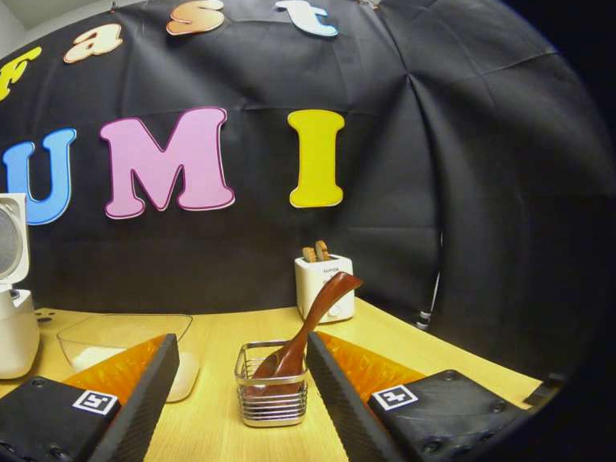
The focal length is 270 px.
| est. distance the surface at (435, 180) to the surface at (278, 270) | 60.8 centimeters |
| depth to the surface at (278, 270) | 74.9 centimeters |
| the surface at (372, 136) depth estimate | 72.6 centimeters |
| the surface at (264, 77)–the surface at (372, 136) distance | 37.2 centimeters |
